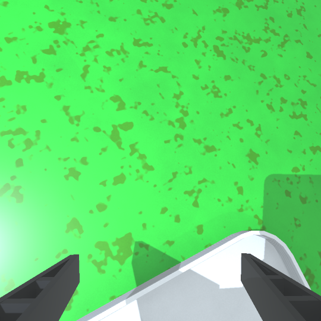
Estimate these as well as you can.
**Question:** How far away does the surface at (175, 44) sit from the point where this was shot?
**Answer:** The depth is 22.1 centimetres.

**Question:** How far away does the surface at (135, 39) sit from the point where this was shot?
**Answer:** The depth is 21.4 centimetres.

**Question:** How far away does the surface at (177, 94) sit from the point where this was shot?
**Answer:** The depth is 20.8 centimetres.

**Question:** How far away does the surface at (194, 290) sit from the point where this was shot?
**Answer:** The depth is 16.7 centimetres.

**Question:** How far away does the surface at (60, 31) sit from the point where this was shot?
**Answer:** The depth is 20.0 centimetres.

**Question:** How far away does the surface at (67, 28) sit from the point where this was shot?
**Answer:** The depth is 20.3 centimetres.

